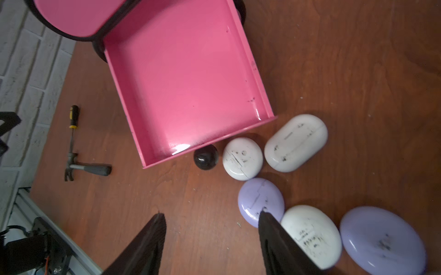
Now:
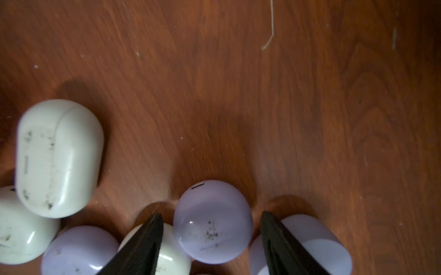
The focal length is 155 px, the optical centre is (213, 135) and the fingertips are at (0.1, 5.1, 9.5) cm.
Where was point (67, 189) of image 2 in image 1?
[298, 157]
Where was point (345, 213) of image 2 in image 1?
out of view
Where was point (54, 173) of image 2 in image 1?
[300, 146]
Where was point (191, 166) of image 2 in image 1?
[370, 195]
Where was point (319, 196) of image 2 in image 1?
out of view
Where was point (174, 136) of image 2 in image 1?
[368, 169]
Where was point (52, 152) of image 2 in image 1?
[307, 137]
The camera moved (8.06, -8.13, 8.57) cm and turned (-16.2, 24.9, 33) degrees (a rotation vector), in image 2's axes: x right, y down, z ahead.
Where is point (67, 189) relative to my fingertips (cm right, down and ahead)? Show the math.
In image 1: (298, 157)
Lens distortion: small
With the camera's turn undone = (298, 157) rotated by (16.2, -24.9, -33) degrees = (214, 87)
Shift in x = 214 - 67 = 147 px
Pixels from centre = 214 - 213 = 1 px
Depth = (focal length × move right - pixels from centre × move ahead) / shift = (155 × 8.06 - 1 × 8.57) / 147 = (1249.3 - 8.57) / 147 = 1240.73 / 147 = 8.4 cm
Right of the camera = (x - centre x) × depth / focal length = (67 - 213) × 8.4 / 155 = -7.9 cm
Down from the camera = (y - centre y) × depth / focal length = (189 - 135) × 8.4 / 155 = 2.9 cm
From the fingertips = (right, down, depth) - fingertips = (-7.9, 2.9, 8.4) - (0.1, 5.1, 9.5) = (-8.0, -2.2, -1.1) cm
Is that point where the fingertips would close? no
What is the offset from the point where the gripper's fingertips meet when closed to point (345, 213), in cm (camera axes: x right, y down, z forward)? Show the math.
In image 1: out of view, so can't triangulate
Depth ≈ 10.9 cm
Right of the camera ≈ 9.3 cm
Down from the camera ≈ 5.2 cm
From the fingertips = (right, down, depth) - fingertips = (9.3, 5.2, 10.9) - (0.1, 5.1, 9.5) = (9.2, 0.1, 1.4) cm
Is that point where the fingertips would close? no
